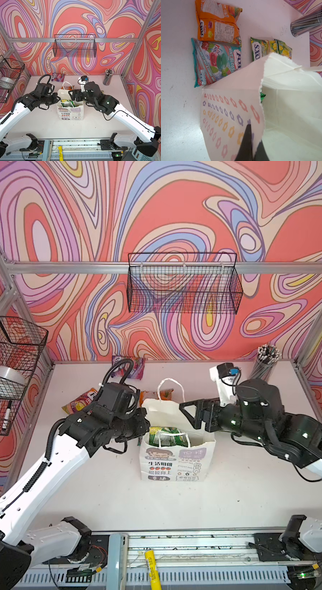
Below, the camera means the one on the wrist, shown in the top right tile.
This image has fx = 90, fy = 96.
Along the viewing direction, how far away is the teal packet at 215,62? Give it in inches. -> 10.6 in
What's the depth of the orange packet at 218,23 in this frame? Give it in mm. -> 265 mm
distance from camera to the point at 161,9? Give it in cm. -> 24.6 cm
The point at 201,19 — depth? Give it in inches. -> 10.3 in
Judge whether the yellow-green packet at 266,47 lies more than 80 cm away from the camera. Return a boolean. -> False
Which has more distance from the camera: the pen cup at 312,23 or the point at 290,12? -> The point at 290,12
